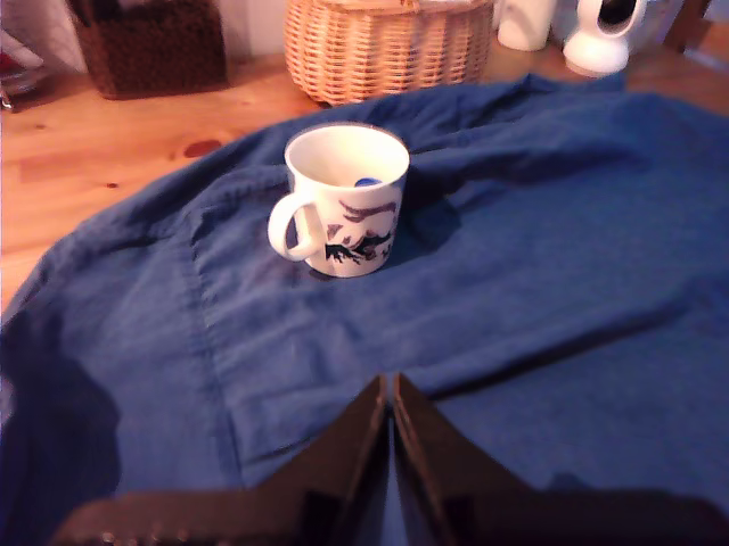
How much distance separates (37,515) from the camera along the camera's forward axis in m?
0.24

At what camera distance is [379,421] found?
102mm

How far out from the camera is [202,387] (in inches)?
11.47

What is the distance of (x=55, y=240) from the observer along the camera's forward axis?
384 mm

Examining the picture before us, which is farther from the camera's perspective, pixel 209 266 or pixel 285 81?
pixel 285 81

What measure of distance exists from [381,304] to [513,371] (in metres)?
0.10

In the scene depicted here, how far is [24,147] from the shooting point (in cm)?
47.6

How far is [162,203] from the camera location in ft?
1.27

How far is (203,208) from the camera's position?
1.261ft

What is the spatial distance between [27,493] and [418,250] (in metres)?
0.28

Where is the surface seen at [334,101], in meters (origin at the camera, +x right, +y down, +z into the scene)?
(-0.035, -0.184, 0.538)

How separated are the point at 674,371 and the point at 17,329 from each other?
15.35 inches

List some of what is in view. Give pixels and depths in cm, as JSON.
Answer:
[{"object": "white ceramic coffee cup", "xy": [346, 199], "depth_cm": 32.0}]

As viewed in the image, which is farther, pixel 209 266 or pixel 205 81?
pixel 205 81

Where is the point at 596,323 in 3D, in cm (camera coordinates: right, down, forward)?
(14.1, 2.8, 31.9)

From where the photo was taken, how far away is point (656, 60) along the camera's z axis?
2.389 ft

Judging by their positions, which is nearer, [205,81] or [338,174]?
[338,174]

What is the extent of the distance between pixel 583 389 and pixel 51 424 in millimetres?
291
